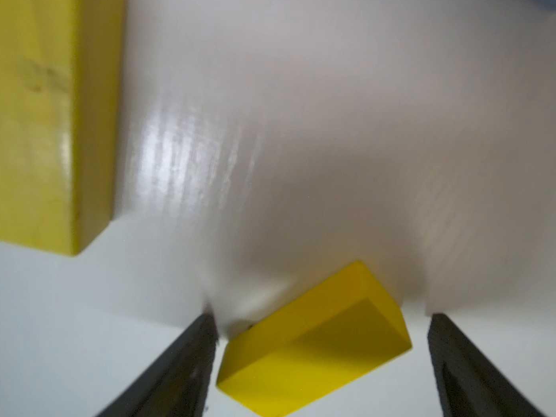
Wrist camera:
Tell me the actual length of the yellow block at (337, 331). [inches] 2.5 in
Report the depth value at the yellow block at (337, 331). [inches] 3.2 in
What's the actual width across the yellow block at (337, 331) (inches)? 1.2 in
